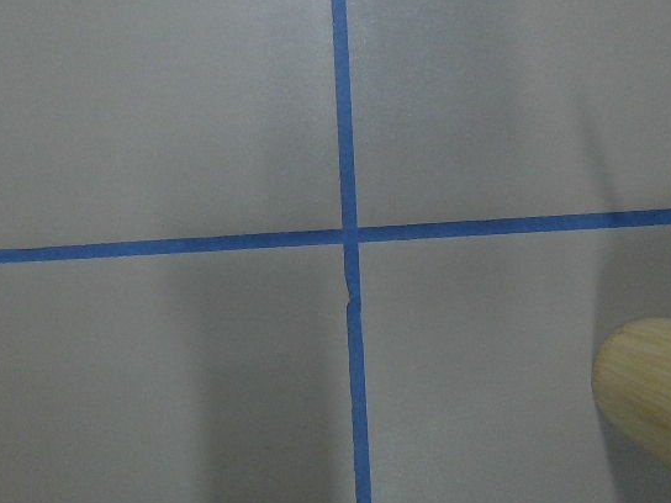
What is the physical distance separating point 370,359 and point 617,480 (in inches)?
6.71

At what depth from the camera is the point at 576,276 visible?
36.9 cm

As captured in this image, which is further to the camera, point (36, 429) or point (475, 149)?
point (36, 429)

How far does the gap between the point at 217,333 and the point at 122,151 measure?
5.75 inches

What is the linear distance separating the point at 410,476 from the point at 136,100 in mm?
318

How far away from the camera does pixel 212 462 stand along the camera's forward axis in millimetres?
390

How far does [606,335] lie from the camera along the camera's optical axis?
36.6 centimetres

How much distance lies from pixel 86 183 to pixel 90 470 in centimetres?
20.1

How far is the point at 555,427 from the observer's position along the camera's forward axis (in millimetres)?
368

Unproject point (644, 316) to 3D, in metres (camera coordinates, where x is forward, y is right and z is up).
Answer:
(0.364, 0.196, -0.041)

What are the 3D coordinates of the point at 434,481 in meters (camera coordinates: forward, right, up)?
(0.375, 0.064, -0.149)

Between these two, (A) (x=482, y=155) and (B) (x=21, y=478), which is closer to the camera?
(A) (x=482, y=155)

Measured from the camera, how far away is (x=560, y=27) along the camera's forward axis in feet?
1.22

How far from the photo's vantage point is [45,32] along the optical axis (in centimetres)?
41.0

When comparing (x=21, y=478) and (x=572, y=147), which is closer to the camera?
(x=572, y=147)

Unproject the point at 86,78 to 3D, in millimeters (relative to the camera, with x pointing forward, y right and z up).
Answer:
(405, -179, 125)

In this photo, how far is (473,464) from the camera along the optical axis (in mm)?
373

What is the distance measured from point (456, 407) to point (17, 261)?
12.70 inches

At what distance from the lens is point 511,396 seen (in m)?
0.37

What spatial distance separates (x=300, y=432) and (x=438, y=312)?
0.399ft

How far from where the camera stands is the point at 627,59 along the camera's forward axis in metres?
0.37
